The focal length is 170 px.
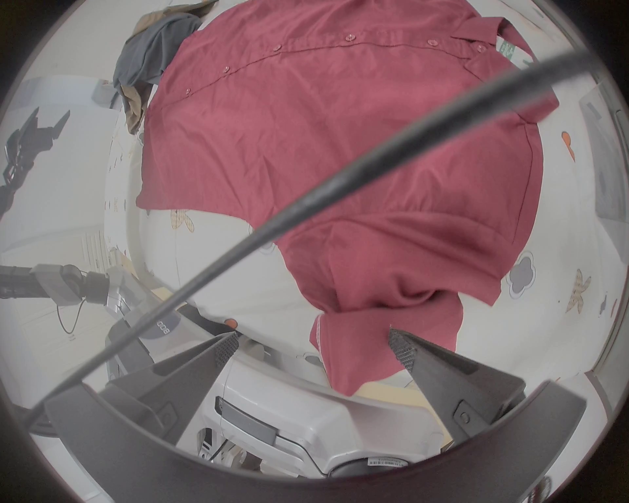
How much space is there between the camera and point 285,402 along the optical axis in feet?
0.462

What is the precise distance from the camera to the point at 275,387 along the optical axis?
15.1 cm

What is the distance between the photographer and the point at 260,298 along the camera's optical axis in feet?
0.671

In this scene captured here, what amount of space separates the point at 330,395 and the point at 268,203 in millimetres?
207

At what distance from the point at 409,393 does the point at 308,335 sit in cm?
15.8

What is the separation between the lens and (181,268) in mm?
257

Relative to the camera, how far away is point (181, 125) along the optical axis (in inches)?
7.79

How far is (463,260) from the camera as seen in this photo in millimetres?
101

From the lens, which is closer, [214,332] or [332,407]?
[332,407]

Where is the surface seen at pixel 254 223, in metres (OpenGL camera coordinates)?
(-0.063, 0.030, -0.175)

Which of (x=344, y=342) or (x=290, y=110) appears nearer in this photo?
(x=344, y=342)

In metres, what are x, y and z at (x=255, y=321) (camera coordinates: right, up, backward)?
(-0.080, -0.095, -0.217)

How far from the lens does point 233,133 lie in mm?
163

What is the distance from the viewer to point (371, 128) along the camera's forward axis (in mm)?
118

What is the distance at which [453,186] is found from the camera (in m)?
0.105

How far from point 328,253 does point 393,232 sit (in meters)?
0.057

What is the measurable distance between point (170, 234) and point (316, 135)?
299 mm

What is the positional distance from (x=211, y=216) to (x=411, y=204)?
232 millimetres

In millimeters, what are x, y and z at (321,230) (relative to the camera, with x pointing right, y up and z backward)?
(7, 19, -149)

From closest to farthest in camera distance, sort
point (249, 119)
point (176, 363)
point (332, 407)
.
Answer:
1. point (176, 363)
2. point (332, 407)
3. point (249, 119)

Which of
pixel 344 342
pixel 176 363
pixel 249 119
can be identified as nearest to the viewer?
pixel 176 363

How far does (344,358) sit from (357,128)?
0.178 meters

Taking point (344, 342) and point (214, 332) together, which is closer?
point (344, 342)
